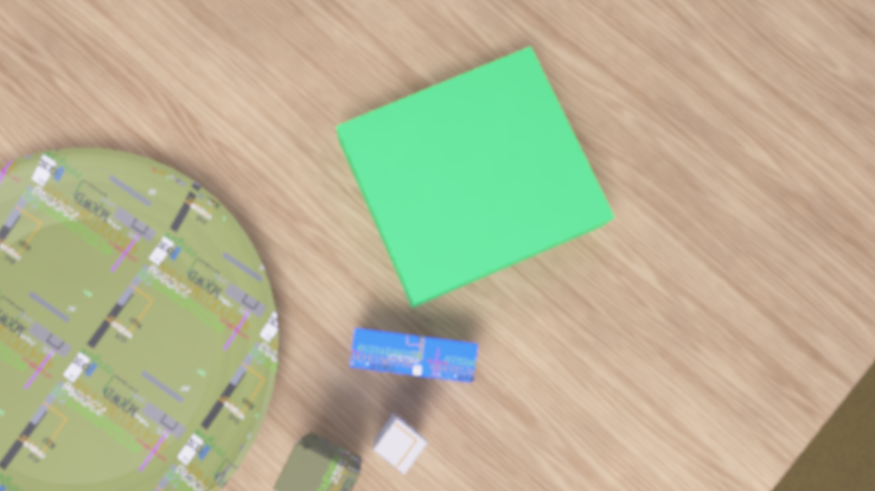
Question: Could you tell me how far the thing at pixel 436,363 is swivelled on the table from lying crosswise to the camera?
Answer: 7°

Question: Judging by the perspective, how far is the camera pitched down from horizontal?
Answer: 78°

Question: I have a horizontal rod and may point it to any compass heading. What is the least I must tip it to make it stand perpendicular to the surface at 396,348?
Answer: 90°

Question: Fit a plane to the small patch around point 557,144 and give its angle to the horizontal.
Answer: 0°

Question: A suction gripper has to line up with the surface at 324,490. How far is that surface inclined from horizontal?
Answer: 0°

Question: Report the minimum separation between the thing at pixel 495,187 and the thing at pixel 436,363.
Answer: 0.020 m

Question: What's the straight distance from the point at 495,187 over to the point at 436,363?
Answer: 0.115 m

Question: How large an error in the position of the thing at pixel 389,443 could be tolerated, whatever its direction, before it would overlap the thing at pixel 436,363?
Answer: 0.025 m

